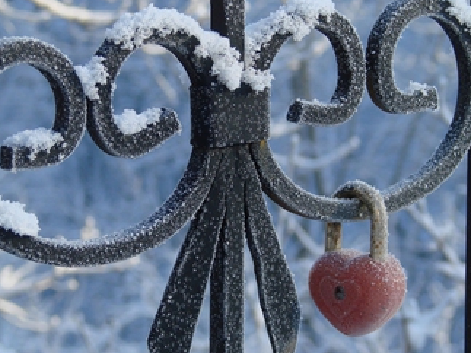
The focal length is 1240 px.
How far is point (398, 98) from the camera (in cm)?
56.9
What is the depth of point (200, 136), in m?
0.521
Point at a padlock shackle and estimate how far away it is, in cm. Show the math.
Location: (375, 218)
Edges: (357, 181), (374, 258)
Size in the image = √((374 − 357)² + (258 − 181)²) = 79 px
Real size ≈ 3.6 cm
Depth = focal length × real size ÷ size in the image = 1240 × 3.6 ÷ 79 = 56.5 cm
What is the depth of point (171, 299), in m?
0.523
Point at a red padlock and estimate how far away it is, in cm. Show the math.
Location: (357, 272)
Edges: (355, 336), (363, 183)
Size in the image = √((363 − 355)² + (336 − 183)²) = 153 px
Real size ≈ 7.0 cm
Depth = focal length × real size ÷ size in the image = 1240 × 7.0 ÷ 153 = 56.7 cm
